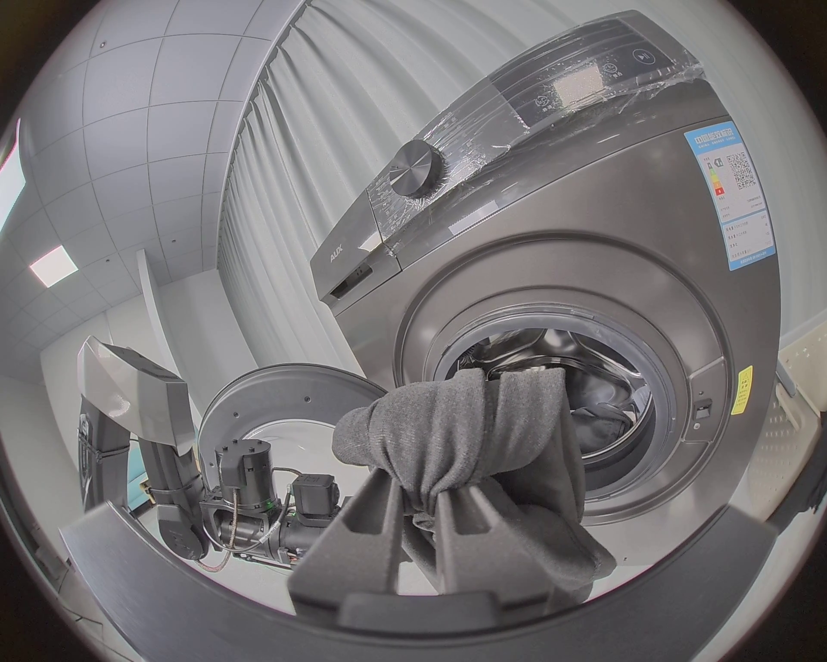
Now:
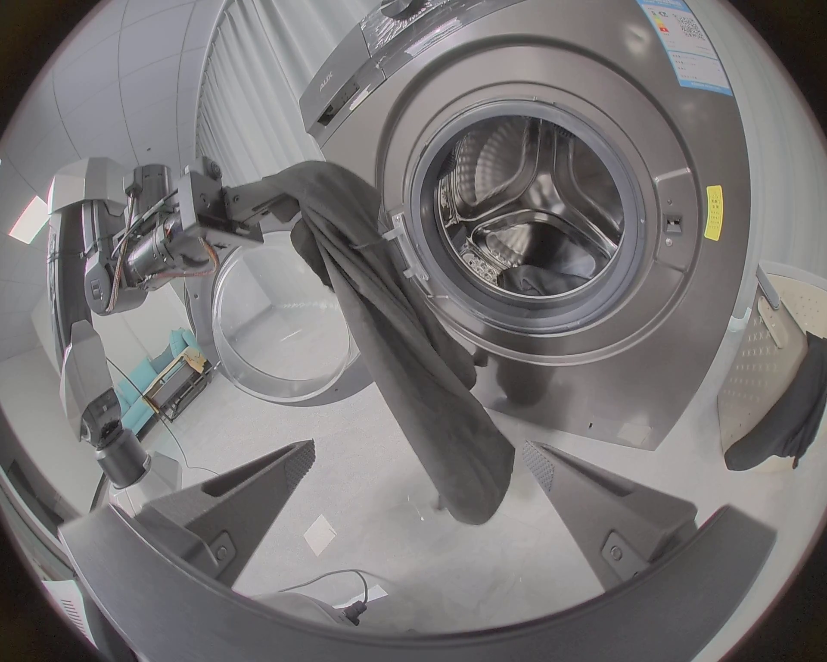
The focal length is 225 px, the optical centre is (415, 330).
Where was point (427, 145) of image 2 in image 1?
[450, 345]
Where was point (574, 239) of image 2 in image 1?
[593, 375]
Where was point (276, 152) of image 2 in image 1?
[292, 274]
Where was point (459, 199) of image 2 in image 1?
[473, 344]
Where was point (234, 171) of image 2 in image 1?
[253, 281]
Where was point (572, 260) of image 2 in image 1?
[592, 392]
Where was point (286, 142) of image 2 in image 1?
[301, 265]
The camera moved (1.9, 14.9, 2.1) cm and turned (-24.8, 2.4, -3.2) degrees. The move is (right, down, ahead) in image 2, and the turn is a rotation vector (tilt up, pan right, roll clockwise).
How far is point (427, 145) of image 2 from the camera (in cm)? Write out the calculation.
Match in image 1: (450, 345)
Lens distortion: too large to triangulate
Depth: about 24.8 cm
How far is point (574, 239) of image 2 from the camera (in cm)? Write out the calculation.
Match in image 1: (593, 375)
Lens distortion: too large to triangulate
Depth: about 45.1 cm
